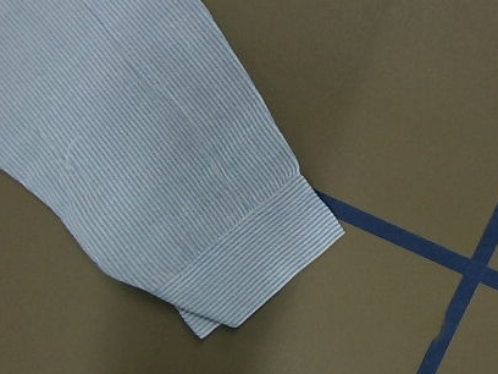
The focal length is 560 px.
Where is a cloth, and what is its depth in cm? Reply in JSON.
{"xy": [79, 69], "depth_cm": 32.2}
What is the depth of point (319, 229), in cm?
32.2
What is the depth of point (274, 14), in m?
0.317
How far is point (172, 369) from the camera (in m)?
0.332
